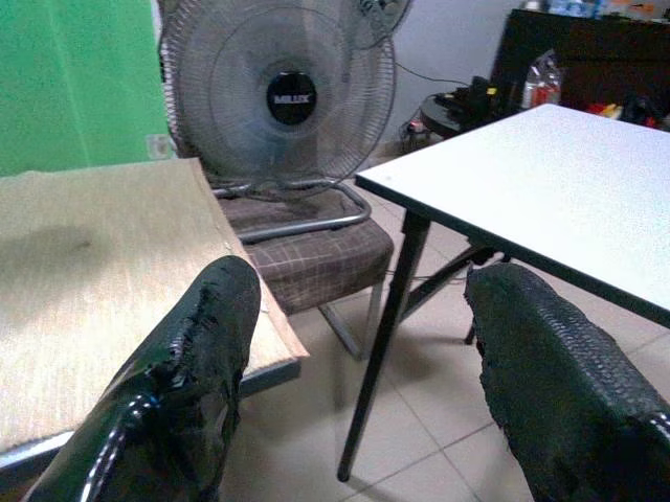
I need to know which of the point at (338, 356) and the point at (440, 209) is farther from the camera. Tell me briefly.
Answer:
That's the point at (338, 356).
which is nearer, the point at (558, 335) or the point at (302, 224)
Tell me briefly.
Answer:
It looks like the point at (558, 335) is nearer.
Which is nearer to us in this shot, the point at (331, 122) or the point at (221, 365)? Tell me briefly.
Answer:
The point at (221, 365) is closest.
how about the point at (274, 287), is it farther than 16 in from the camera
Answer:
yes
